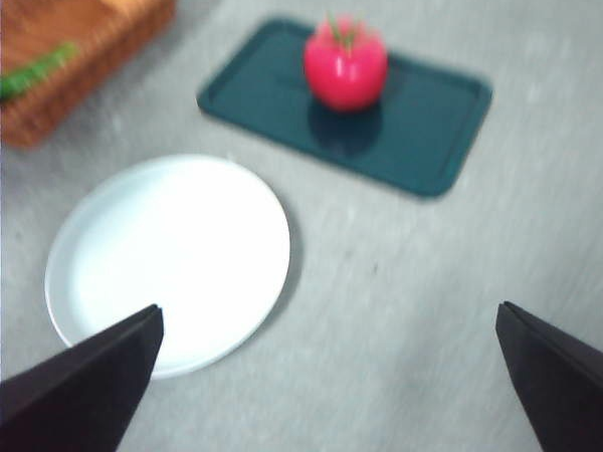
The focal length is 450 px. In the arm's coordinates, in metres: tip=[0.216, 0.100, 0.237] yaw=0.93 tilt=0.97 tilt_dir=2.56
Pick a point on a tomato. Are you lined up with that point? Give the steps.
Tomato: pixel (345, 54)
Spot straight below the gripper: (353, 438)
Gap right in the image ≈ 0.002 m
Gap up in the image ≈ 0.287 m
Image right, in the arm's axes = (cos(yaw), sin(yaw)) = (cos(0.93), sin(0.93)) = (0.598, 0.802)
Image up, in the arm's axes = (-sin(yaw), cos(yaw)) = (-0.802, 0.598)
Move = gap right * image right + gap up * image up = 0.002 * (0.598, 0.802) + 0.287 * (-0.802, 0.598) = (-0.229, 0.173) m
New position = tip + move = (0.216, 0.100) + (-0.229, 0.173) = (-0.013, 0.273) m
Length of the move = sqrt((-0.229)^2 + 0.173^2) = 0.287 m
Lined up (within 0.02 m)? 0.287 >= 0.02, so no
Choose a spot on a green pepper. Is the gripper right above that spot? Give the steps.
Green pepper: pixel (23, 77)
Spot straight below the gripper: (353, 438)
Gap right in the image ≈ -0.303 m
Gap up in the image ≈ 0.298 m
Image right, in the arm's axes = (cos(yaw), sin(yaw)) = (cos(0.93), sin(0.93)) = (0.598, 0.802)
Image up, in the arm's axes = (-sin(yaw), cos(yaw)) = (-0.802, 0.598)
Move = gap right * image right + gap up * image up = -0.303 * (0.598, 0.802) + 0.298 * (-0.802, 0.598) = (-0.420, -0.065) m
New position = tip + move = (0.216, 0.100) + (-0.420, -0.065) = (-0.204, 0.035) m
Length of the move = sqrt((-0.420)^2 + (-0.065)^2) = 0.425 m
Lined up (within 0.02 m)? 0.425 >= 0.02, so no
